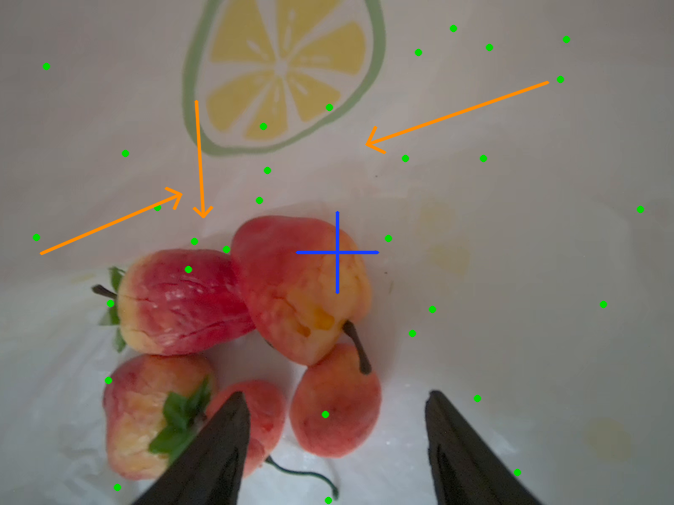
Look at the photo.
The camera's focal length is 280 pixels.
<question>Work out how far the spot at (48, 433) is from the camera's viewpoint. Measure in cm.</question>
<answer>21.4</answer>
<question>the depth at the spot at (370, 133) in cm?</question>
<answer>16.4</answer>
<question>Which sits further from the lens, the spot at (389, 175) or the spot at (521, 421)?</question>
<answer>spot at (389, 175)</answer>
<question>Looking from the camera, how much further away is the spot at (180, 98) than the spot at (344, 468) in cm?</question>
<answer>7.5</answer>
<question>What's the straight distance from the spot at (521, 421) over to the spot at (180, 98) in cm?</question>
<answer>28.8</answer>
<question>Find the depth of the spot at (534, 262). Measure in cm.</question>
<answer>13.0</answer>
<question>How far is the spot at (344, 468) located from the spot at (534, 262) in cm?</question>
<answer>13.1</answer>
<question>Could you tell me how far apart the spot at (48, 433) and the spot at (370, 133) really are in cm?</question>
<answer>30.7</answer>
